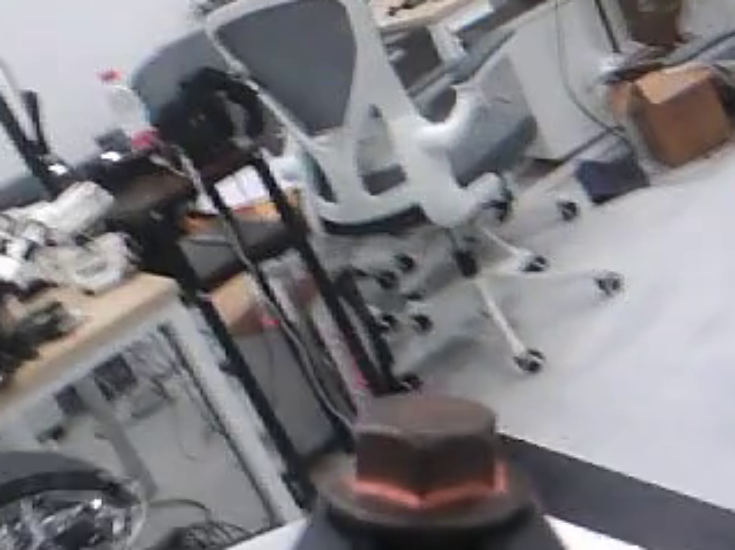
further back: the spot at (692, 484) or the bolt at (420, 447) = spot at (692, 484)
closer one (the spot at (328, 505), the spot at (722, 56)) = spot at (328, 505)
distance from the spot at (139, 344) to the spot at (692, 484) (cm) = 211
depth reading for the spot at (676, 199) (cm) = 325
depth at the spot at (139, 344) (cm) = 367
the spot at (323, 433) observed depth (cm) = 272
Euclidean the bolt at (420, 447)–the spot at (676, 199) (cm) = 328
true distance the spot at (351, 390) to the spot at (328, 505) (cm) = 265
